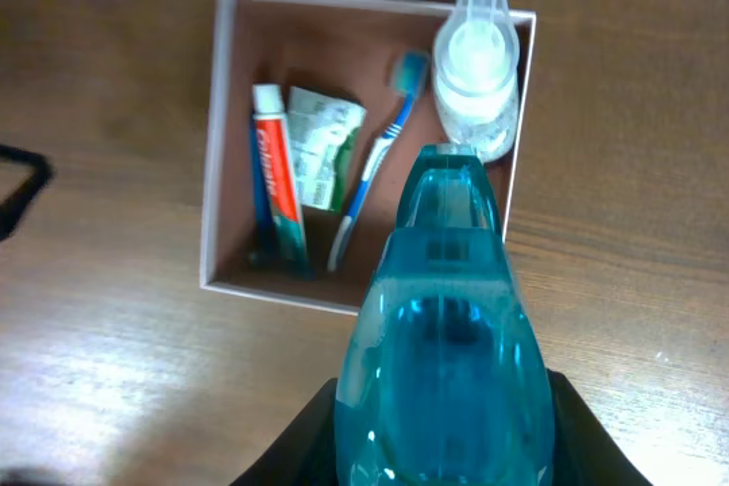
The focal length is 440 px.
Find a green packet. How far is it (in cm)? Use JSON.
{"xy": [324, 116], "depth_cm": 32.7}
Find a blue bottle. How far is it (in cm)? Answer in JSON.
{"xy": [444, 416], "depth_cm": 6.2}
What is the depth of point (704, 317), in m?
0.35
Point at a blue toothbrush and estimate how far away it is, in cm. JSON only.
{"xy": [412, 68], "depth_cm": 34.2}
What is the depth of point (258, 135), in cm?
30.8
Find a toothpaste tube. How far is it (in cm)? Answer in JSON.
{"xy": [270, 122], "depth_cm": 30.1}
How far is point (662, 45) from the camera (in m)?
0.33
